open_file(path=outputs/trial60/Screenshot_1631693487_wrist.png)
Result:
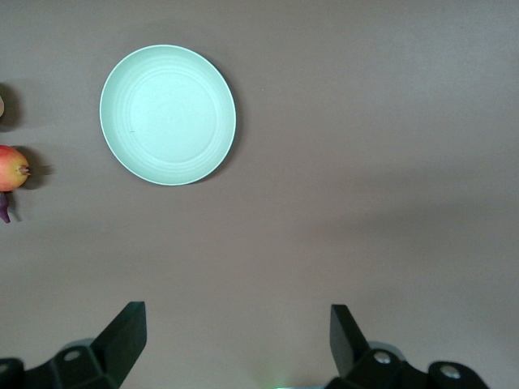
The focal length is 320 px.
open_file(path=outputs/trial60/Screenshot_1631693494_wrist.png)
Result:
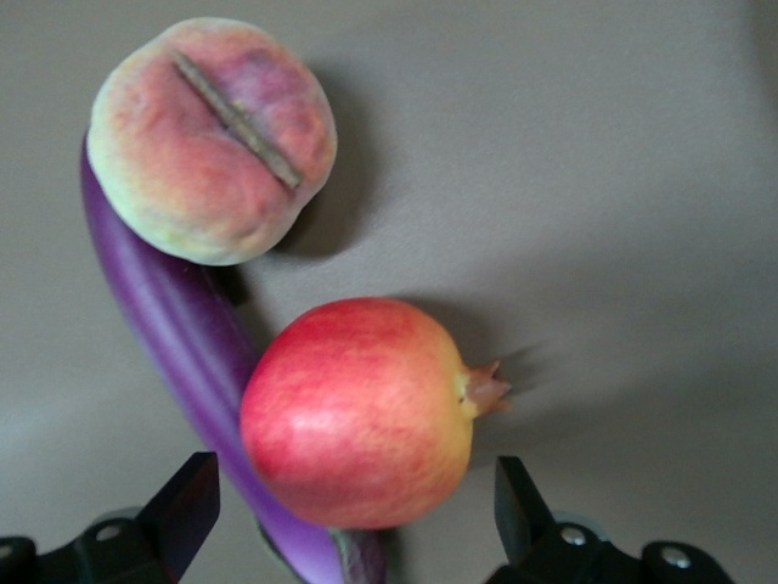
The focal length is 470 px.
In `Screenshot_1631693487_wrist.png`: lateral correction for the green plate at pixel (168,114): left
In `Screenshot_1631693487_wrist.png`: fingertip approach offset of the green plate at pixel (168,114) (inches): 15.5
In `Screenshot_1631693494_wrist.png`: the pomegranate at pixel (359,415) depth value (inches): 5.1
